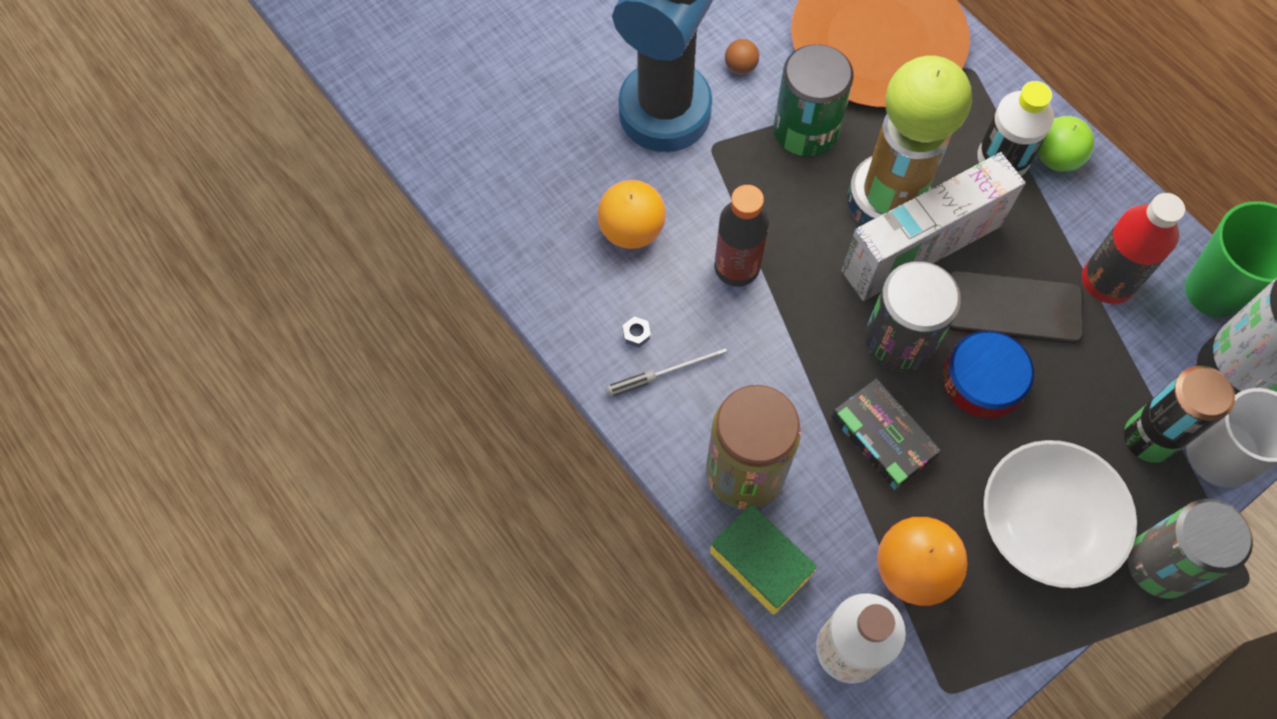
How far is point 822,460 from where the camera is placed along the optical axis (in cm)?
118.2

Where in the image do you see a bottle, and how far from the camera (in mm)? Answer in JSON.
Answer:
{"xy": [860, 639], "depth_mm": 992}

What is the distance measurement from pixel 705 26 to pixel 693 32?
25.7 cm

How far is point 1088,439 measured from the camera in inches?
46.76

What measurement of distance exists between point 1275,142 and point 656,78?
32.15 inches

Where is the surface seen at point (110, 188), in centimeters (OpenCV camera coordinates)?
(-92.2, -29.9, 206.2)

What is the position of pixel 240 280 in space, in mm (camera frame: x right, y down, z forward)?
(-672, -133, 1991)

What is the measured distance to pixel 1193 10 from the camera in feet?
4.788

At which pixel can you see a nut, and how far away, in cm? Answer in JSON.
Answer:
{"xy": [638, 339], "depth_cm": 121.8}

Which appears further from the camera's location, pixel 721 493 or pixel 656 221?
pixel 656 221

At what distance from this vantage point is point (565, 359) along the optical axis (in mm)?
1226

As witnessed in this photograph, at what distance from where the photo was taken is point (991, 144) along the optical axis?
49.95 inches

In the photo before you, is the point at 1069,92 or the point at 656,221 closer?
the point at 656,221

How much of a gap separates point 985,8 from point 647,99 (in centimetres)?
76.3

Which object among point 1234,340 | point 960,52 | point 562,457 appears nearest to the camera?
point 1234,340

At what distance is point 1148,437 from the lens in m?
1.136

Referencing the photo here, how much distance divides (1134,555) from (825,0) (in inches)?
27.87

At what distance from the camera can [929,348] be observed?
1163mm

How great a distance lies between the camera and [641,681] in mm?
1736
